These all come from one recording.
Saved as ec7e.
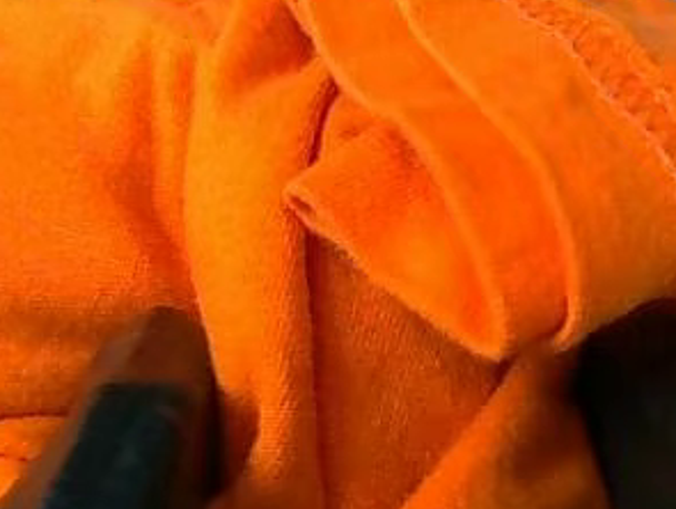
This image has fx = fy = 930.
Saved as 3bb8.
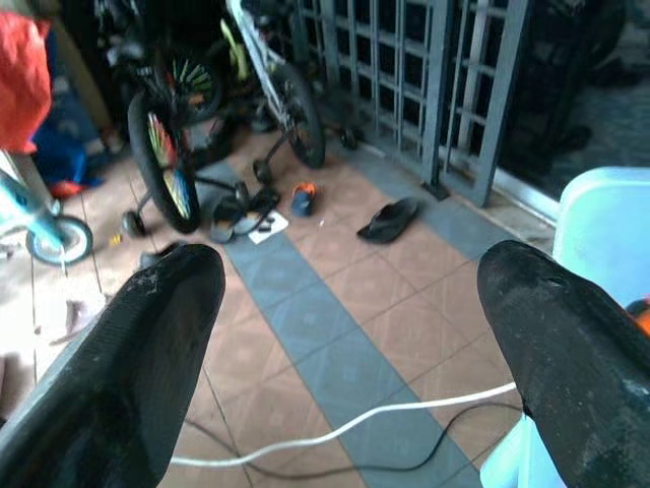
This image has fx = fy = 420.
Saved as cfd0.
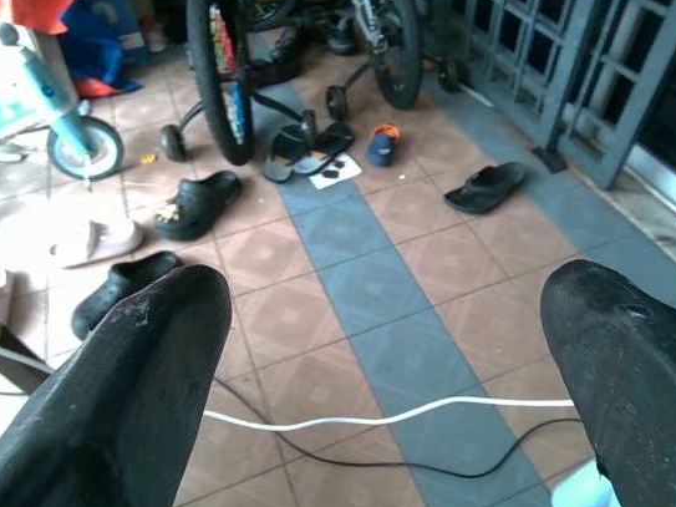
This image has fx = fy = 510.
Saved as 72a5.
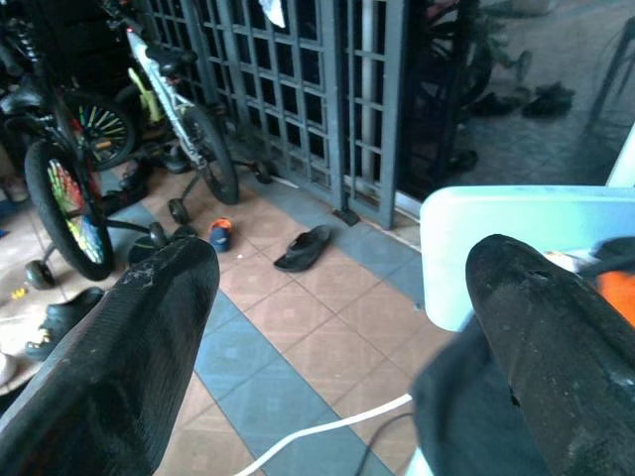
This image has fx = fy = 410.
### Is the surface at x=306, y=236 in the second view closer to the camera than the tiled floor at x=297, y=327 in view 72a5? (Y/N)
N

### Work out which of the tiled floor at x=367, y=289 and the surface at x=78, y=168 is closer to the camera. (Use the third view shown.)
tiled floor at x=367, y=289

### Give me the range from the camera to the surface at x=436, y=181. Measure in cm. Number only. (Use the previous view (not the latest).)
123.0

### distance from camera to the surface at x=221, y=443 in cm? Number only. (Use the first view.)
8.5

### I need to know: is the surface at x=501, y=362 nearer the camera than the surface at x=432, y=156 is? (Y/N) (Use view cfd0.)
Y

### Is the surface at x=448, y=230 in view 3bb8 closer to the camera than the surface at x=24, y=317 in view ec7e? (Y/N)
N

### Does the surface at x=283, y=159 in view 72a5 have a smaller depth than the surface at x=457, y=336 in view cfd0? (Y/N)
N

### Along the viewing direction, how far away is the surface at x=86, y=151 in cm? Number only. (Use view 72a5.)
135.1

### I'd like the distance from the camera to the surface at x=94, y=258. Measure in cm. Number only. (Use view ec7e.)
9.9

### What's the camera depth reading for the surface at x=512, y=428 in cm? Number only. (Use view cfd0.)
83.8

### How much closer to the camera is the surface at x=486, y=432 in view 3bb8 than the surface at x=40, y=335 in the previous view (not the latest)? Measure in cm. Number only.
22.8

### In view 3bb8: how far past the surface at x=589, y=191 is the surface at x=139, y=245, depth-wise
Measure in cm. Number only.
96.5

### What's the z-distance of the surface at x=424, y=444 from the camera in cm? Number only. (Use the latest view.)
24.9

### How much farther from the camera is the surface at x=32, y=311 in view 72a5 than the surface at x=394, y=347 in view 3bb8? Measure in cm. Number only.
20.6

